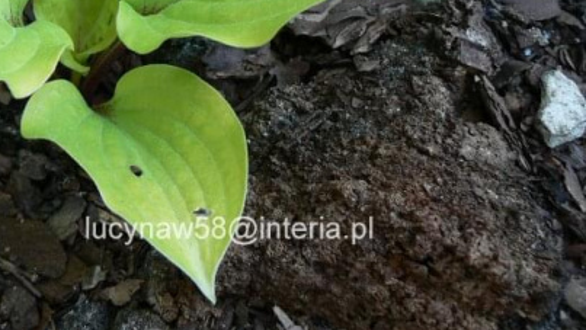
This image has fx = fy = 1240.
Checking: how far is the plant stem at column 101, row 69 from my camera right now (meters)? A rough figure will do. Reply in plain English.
From the lens, the plant stem at column 101, row 69 is about 0.46 m away.
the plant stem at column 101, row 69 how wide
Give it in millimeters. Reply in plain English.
The estimated width of the plant stem at column 101, row 69 is 5 mm.
